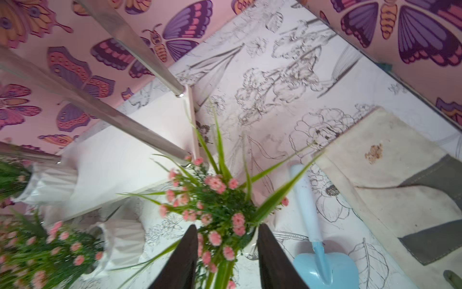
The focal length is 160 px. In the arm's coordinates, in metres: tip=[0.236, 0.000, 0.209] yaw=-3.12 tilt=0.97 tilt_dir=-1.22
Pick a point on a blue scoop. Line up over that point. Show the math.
Blue scoop: at (324, 270)
Going straight down, the gripper lands at: (280, 227)
Error right in the image ~ 0.052 m
Error up in the image ~ -0.043 m
Image right, in the arm's axes = (cos(yaw), sin(yaw)) = (cos(-3.12), sin(-3.12)) = (-1.000, -0.022)
Image up, in the arm's axes = (-sin(yaw), cos(yaw)) = (0.022, -1.000)
Move = error right * image right + error up * image up = 0.052 * (-1.000, -0.022) + (-0.043) * (0.022, -1.000) = (-0.053, 0.042) m
New position = tip + move = (0.236, 0.000) + (-0.053, 0.042) = (0.183, 0.042) m
Distance to move = sqrt((-0.053)**2 + 0.042**2) = 0.068 m
Lined up to begin with (within 0.02 m)? 0.068 >= 0.02, so no
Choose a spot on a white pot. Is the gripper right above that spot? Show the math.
White pot: at (122, 233)
Going straight down, the gripper lands at: (280, 227)
Error right in the image ~ -0.299 m
Error up in the image ~ -0.014 m
Image right, in the arm's axes = (cos(yaw), sin(yaw)) = (cos(-3.12), sin(-3.12)) = (-1.000, -0.022)
Image up, in the arm's axes = (-sin(yaw), cos(yaw)) = (0.022, -1.000)
Move = error right * image right + error up * image up = -0.299 * (-1.000, -0.022) + (-0.014) * (0.022, -1.000) = (0.299, 0.021) m
New position = tip + move = (0.236, 0.000) + (0.299, 0.021) = (0.535, 0.021) m
Distance to move = sqrt(0.299**2 + 0.021**2) = 0.300 m
Lined up (within 0.02 m)? 0.300 >= 0.02, so no
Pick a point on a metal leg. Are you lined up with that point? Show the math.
Metal leg: at (39, 75)
Going straight down, the gripper lands at: (280, 227)
Error right in the image ~ -0.131 m
Error up in the image ~ 0.103 m
Image right, in the arm's axes = (cos(yaw), sin(yaw)) = (cos(-3.12), sin(-3.12)) = (-1.000, -0.022)
Image up, in the arm's axes = (-sin(yaw), cos(yaw)) = (0.022, -1.000)
Move = error right * image right + error up * image up = -0.131 * (-1.000, -0.022) + 0.103 * (0.022, -1.000) = (0.133, -0.100) m
New position = tip + move = (0.236, 0.000) + (0.133, -0.100) = (0.369, -0.100) m
Distance to move = sqrt(0.133**2 + (-0.100)**2) = 0.166 m
Lined up (within 0.02 m)? 0.166 >= 0.02, so no
